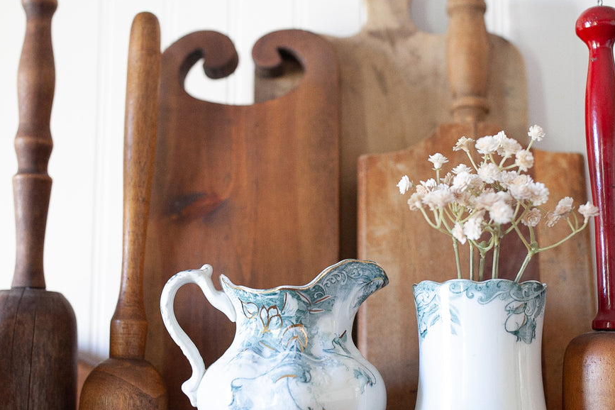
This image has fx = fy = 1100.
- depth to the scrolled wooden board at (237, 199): 0.79 meters
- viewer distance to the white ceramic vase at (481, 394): 0.64 meters
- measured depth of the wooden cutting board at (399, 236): 0.76 meters
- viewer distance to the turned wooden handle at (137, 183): 0.74 meters
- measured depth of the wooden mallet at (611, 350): 0.64 meters
